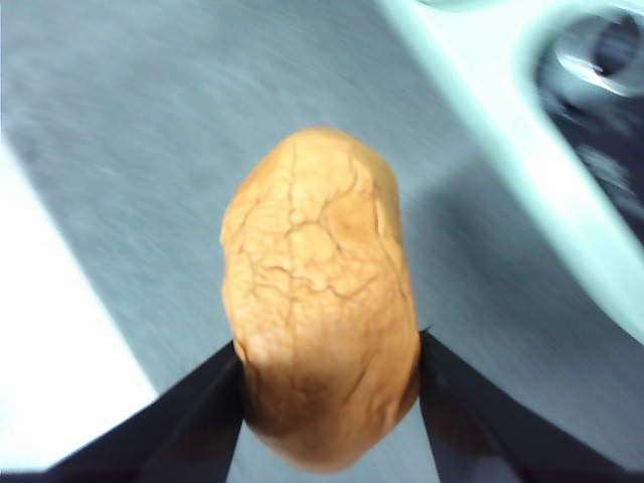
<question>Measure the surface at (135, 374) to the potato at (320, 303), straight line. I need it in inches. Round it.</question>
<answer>roughly 8 inches</answer>
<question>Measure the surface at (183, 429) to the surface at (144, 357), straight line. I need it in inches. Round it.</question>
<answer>roughly 7 inches</answer>
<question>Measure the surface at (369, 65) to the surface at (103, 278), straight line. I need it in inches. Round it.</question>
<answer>roughly 7 inches</answer>
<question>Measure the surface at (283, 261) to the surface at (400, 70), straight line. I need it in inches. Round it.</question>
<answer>roughly 7 inches</answer>
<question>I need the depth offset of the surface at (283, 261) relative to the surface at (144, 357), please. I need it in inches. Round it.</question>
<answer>roughly -6 inches</answer>
